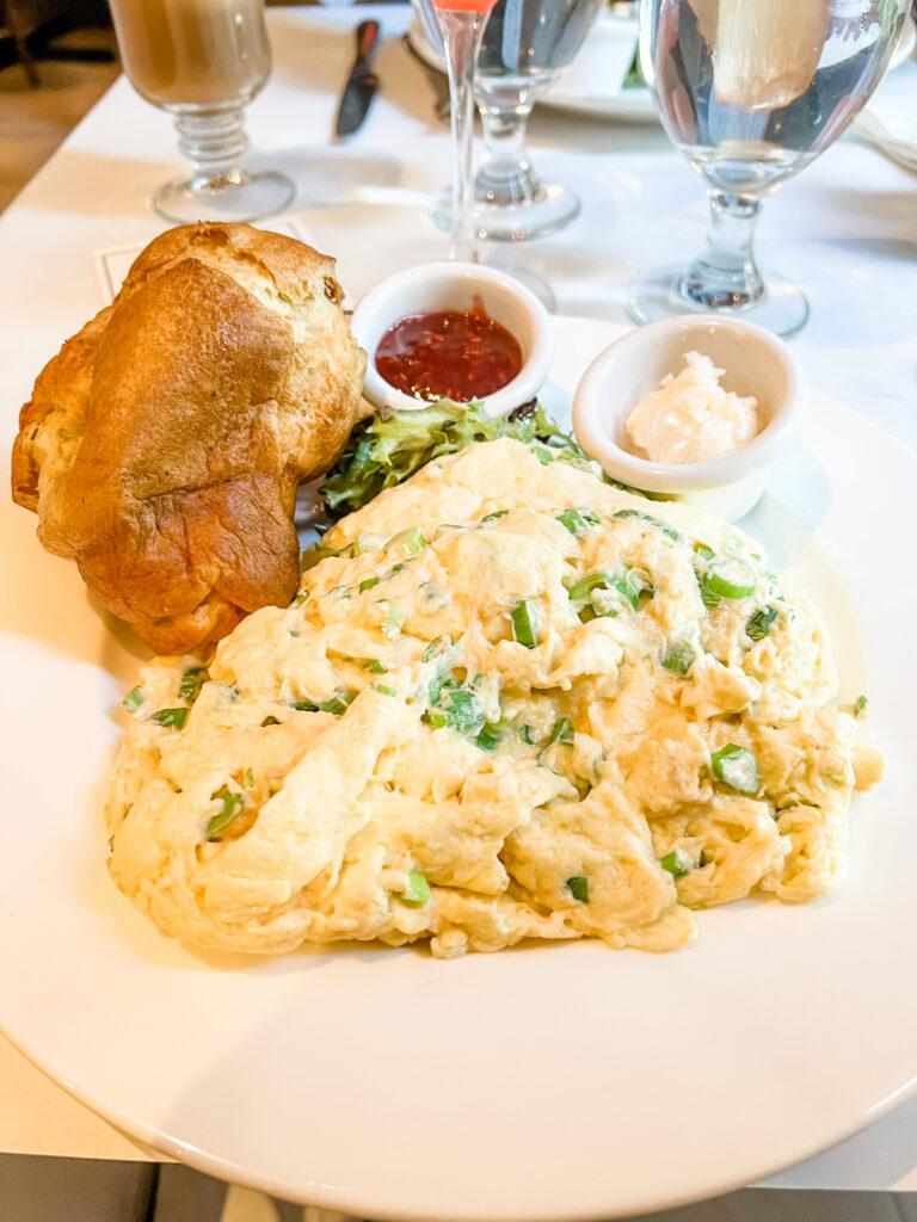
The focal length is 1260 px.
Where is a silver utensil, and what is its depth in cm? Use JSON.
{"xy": [359, 82], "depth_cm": 62.0}
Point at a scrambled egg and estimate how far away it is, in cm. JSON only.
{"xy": [492, 727], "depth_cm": 30.3}
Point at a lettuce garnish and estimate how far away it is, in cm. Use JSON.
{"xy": [424, 443], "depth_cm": 37.7}
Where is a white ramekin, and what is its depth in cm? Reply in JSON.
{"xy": [666, 357], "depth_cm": 39.5}
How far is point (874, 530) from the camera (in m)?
0.36
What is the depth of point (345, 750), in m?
0.29
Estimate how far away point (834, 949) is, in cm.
28.0
